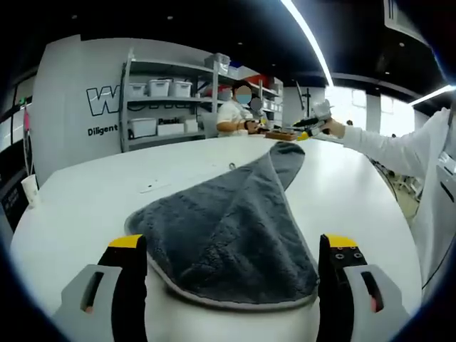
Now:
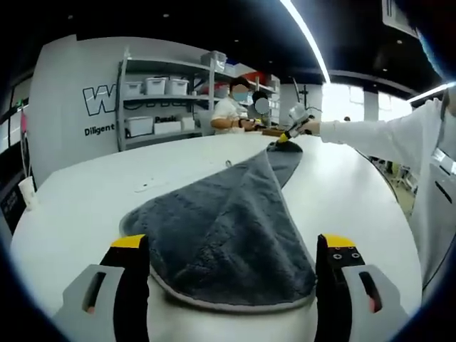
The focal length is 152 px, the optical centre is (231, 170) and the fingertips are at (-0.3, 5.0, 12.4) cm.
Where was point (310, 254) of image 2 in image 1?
[312, 255]
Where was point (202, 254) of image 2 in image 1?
[208, 253]
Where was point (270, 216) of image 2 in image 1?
[273, 218]
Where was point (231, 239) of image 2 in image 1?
[236, 239]
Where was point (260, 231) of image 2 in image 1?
[263, 232]
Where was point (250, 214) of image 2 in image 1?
[254, 215]
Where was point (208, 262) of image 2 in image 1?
[214, 261]
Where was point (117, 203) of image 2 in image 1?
[121, 203]
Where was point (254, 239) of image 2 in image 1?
[258, 240]
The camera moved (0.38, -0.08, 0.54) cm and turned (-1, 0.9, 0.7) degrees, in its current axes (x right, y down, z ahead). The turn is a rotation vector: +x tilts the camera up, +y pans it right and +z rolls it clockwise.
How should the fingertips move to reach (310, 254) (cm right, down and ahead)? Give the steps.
Match in image 1: (312, 255)
Lens distortion: too large to triangulate
Depth ≈ 14.6 cm
Right of the camera ≈ 9.7 cm
Down from the camera ≈ 10.3 cm
From the fingertips = (right, down, depth) - fingertips = (9.7, 10.3, 14.6) - (-0.3, 5.0, 12.4) = (10.0, 5.3, 2.2) cm
Is that point where the fingertips would close? no
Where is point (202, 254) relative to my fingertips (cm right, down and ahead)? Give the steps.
Match in image 1: (208, 253)
Lens distortion: too large to triangulate
Depth ≈ 14.2 cm
Right of the camera ≈ -3.0 cm
Down from the camera ≈ 9.0 cm
From the fingertips = (right, down, depth) - fingertips = (-3.0, 9.0, 14.2) - (-0.3, 5.0, 12.4) = (-2.7, 4.0, 1.8) cm
Is that point where the fingertips would close? no
